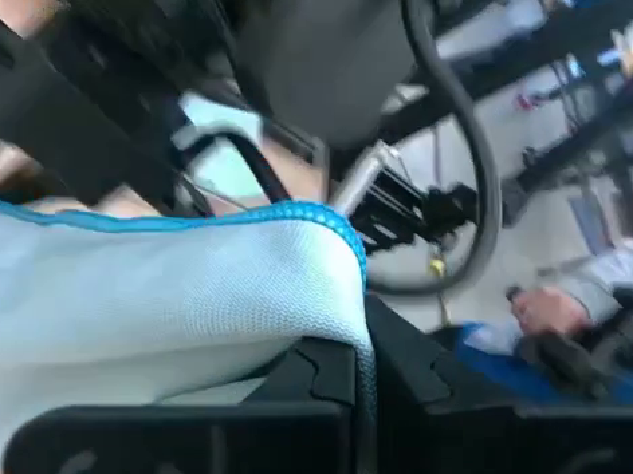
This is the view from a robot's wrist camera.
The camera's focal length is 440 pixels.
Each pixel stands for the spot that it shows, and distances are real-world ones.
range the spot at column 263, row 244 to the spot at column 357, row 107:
0.077 meters
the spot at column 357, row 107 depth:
0.156 meters
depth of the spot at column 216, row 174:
0.457 meters
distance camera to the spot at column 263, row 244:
0.101 meters
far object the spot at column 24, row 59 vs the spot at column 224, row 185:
The spot at column 224, row 185
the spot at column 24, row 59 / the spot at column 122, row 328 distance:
0.115 meters
